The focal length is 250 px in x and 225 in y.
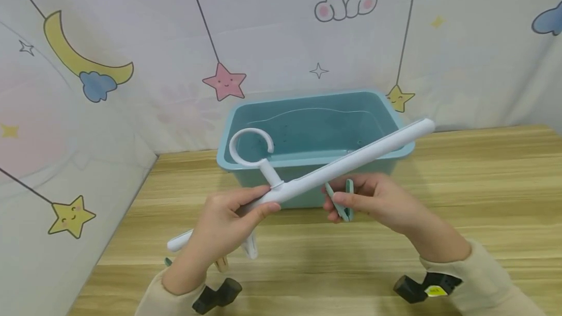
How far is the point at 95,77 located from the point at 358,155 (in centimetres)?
59.0

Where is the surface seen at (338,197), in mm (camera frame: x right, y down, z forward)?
(67, 51, 299)

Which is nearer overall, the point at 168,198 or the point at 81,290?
the point at 81,290

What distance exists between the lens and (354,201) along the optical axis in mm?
298

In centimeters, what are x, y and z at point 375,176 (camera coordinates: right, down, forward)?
(11.4, 2.5, 31.1)

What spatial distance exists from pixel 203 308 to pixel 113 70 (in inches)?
22.17

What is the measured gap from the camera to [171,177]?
25.58 inches

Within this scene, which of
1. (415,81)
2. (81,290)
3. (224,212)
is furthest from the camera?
(415,81)

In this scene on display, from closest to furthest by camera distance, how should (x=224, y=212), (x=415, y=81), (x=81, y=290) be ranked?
(x=224, y=212) → (x=81, y=290) → (x=415, y=81)

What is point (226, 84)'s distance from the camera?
0.597 m

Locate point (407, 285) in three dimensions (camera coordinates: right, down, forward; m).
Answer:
(0.156, 0.174, 0.317)

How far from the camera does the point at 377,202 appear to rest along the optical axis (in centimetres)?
29.3

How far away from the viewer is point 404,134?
279mm

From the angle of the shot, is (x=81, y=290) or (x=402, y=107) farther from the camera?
(x=402, y=107)

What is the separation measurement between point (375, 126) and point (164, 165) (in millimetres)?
556

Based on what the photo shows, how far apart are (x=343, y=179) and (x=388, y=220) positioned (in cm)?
7.2

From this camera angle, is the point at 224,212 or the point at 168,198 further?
the point at 168,198

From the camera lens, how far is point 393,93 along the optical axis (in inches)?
24.16

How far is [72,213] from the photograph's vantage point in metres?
0.456

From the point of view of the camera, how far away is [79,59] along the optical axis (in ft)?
1.689

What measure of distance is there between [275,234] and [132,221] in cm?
32.6

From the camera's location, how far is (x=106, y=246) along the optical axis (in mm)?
512

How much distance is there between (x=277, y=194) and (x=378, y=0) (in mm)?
444
